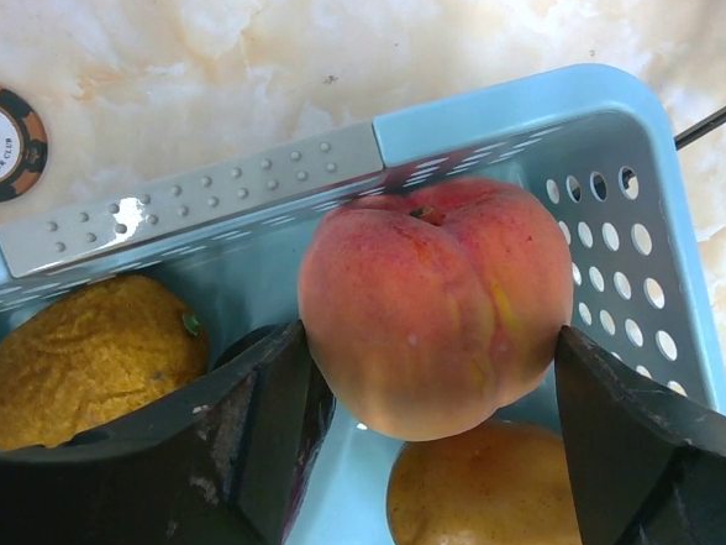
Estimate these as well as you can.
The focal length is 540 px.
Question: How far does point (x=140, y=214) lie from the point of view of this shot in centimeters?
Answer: approximately 11.5 centimeters

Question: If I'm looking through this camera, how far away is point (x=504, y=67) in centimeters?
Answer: approximately 19.2 centimeters

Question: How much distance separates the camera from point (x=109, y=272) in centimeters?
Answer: approximately 16.3 centimeters

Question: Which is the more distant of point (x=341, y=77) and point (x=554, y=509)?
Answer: point (x=341, y=77)

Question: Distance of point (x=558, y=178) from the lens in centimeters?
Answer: approximately 16.6 centimeters

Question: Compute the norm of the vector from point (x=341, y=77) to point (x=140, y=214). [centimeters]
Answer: approximately 10.4 centimeters

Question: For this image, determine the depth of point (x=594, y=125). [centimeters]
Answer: approximately 12.2 centimeters

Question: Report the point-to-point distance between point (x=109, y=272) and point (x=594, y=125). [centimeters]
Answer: approximately 13.9 centimeters

